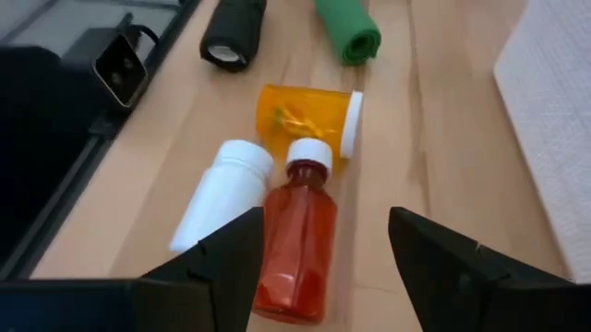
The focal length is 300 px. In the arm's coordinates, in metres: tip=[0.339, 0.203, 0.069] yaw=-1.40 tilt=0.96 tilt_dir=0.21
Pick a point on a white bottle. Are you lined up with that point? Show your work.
White bottle: at (223, 195)
Spot straight below the gripper: (322, 259)
Offset right in the image ≈ -0.053 m
Offset up in the image ≈ 0.030 m
Image right, in the arm's axes = (cos(yaw), sin(yaw)) = (cos(-1.40), sin(-1.40)) = (0.170, -0.985)
Image up, in the arm's axes = (-sin(yaw), cos(yaw)) = (0.985, 0.170)
Move = offset right * image right + offset up * image up = -0.053 * (0.170, -0.985) + 0.030 * (0.985, 0.170) = (0.021, 0.057) m
Goal = tip + move = (0.339, 0.203) + (0.021, 0.057) = (0.360, 0.260) m
Distance to move = sqrt(0.021^2 + 0.057^2) = 0.061 m
Lined up (within 0.02 m)? 0.061 >= 0.02, so no
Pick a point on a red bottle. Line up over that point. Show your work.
Red bottle: at (297, 234)
Spot straight below the gripper: (322, 259)
Offset right in the image ≈ -0.012 m
Offset up in the image ≈ 0.011 m
Image right, in the arm's axes = (cos(yaw), sin(yaw)) = (cos(-1.40), sin(-1.40)) = (0.170, -0.985)
Image up, in the arm's axes = (-sin(yaw), cos(yaw)) = (0.985, 0.170)
Move = offset right * image right + offset up * image up = -0.012 * (0.170, -0.985) + 0.011 * (0.985, 0.170) = (0.009, 0.014) m
Goal = tip + move = (0.339, 0.203) + (0.009, 0.014) = (0.348, 0.217) m
Distance to move = sqrt(0.009^2 + 0.014^2) = 0.017 m
Already lined up (within 0.02 m)? 0.017 < 0.02, so yes
